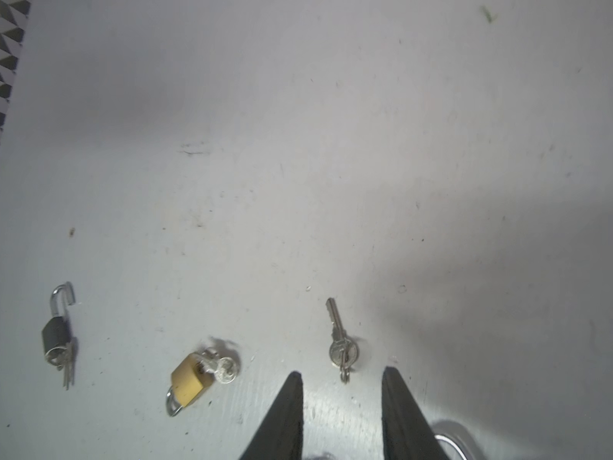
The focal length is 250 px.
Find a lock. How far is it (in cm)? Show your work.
Location: (204, 368)
Edges: (184, 359), (203, 391)
Span in pixels = sqrt((203 - 184)^2 + (391 - 359)^2) = 37 px
Real span: about 2.5 cm
Distance = focal length * real span / span in pixels = 250 * 2.5 / 37 = 16.9 cm
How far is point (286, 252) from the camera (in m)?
0.16
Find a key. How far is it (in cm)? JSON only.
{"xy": [344, 350], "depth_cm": 13.8}
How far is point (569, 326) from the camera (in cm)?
10.1
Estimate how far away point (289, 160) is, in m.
0.17
